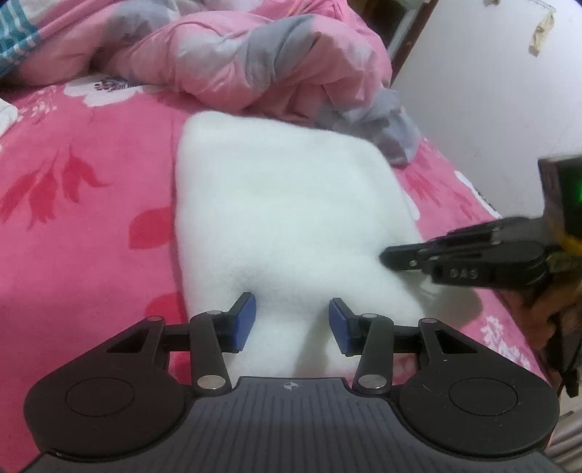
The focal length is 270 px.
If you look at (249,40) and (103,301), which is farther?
(249,40)

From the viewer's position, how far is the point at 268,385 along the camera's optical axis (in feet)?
0.21

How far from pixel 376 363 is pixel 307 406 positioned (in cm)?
2.7

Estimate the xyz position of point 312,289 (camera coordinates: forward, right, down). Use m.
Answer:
(0.168, 0.012, 0.026)

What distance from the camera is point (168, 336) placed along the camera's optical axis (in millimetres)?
91

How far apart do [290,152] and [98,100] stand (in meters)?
0.35

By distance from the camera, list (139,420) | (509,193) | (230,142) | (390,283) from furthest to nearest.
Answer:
(509,193) → (230,142) → (390,283) → (139,420)

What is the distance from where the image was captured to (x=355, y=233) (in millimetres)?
220

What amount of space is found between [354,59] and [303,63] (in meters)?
0.07

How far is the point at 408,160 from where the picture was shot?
0.49 m

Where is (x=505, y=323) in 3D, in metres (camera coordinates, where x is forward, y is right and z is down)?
(0.308, 0.314, 0.114)

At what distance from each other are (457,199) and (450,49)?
4.387ft

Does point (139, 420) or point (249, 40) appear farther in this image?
point (249, 40)

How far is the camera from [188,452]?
4.1 centimetres

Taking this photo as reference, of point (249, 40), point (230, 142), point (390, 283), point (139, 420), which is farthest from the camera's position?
point (249, 40)

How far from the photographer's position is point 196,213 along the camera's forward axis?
0.623ft

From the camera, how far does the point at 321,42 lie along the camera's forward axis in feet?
0.94

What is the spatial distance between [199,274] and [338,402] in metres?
0.13

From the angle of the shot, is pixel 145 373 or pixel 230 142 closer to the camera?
pixel 145 373

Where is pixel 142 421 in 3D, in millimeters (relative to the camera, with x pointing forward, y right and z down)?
(46, -34, 39)

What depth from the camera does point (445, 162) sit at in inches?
29.41

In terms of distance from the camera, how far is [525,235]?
152mm

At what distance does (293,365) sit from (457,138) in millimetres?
1597
